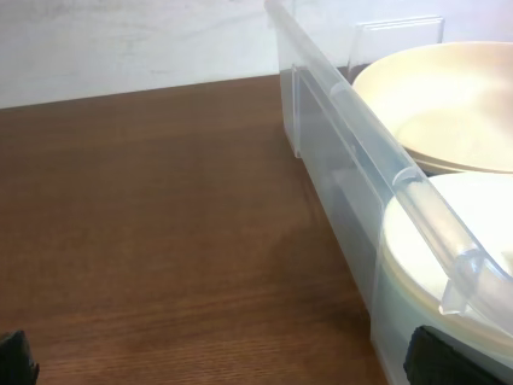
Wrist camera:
Question: My fingers vs the white bowl at <490, 106>: how far apart, left to right? Answer in inches. A rough figure will do. Number only. Count right as positive.
Answer: 10

Question: Does the TCP fall short of the white bowl at <490, 106> after 6 in along its heading?
Answer: Yes.

